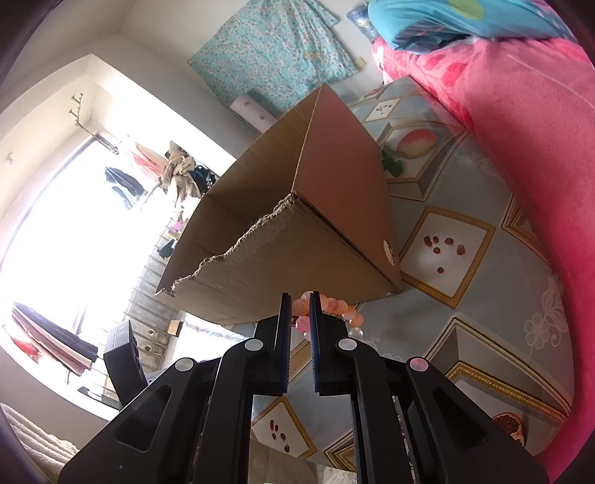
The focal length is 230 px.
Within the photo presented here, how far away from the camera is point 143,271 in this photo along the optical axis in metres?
1.931

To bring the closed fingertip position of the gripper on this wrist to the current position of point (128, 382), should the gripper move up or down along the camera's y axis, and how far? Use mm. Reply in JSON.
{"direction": "down", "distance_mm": 60}

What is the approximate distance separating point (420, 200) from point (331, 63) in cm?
183.4

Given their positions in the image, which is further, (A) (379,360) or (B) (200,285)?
(B) (200,285)

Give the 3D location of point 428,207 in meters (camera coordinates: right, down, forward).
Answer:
(0.104, -0.033, 0.170)

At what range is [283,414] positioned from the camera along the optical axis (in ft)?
0.518

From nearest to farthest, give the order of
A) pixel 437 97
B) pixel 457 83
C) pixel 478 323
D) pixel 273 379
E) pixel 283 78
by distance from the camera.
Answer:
pixel 273 379 → pixel 478 323 → pixel 457 83 → pixel 437 97 → pixel 283 78

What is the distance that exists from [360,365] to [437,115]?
0.295 metres

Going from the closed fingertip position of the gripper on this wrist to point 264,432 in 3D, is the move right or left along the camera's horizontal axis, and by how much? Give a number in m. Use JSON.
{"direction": "left", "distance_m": 0.037}

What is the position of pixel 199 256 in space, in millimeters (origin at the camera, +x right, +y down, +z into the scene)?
(-168, 14, 341)

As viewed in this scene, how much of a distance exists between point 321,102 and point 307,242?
132 millimetres

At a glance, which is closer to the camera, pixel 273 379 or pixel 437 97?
pixel 273 379

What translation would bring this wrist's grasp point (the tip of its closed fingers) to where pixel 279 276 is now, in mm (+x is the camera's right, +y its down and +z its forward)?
(-18, -17, 26)

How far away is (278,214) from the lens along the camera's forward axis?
0.345 ft

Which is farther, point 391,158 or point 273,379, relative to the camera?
point 391,158

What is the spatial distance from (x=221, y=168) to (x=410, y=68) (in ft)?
5.434

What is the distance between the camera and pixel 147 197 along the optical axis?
1.848 m

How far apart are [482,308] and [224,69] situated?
6.955ft

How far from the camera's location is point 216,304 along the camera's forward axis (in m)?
0.232

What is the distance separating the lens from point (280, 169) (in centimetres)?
33.2

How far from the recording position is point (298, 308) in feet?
0.431

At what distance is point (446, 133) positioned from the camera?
0.637 feet

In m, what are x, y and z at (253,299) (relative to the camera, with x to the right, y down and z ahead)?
(-0.046, 0.047, 0.200)

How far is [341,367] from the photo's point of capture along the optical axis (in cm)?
7.5

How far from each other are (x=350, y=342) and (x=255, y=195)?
0.338 metres

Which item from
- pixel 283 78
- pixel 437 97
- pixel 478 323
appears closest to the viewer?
pixel 478 323

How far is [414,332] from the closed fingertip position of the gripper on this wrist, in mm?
73
